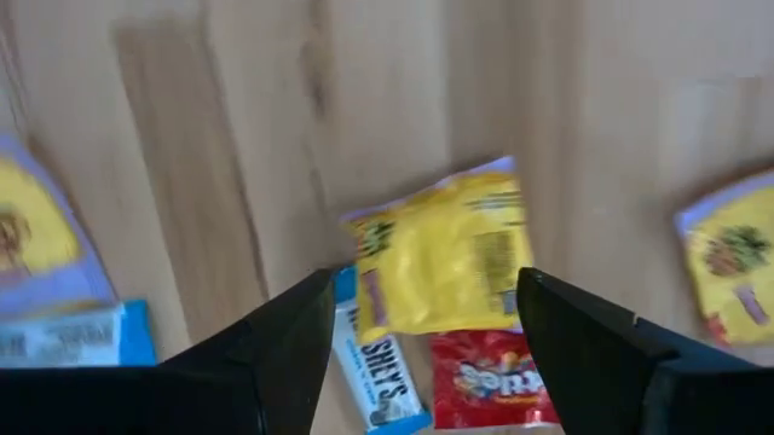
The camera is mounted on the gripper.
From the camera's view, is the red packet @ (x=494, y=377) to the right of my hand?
Yes.
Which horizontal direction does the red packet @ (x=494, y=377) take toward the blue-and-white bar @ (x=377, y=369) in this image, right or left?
Left.
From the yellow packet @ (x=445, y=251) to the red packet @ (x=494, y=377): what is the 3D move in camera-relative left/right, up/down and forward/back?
1.0 inches to the right; 2.3 inches down; 1.1 inches forward.
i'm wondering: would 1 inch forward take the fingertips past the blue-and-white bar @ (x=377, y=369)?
No.
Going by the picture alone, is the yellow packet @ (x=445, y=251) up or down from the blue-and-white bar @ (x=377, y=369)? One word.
Up.
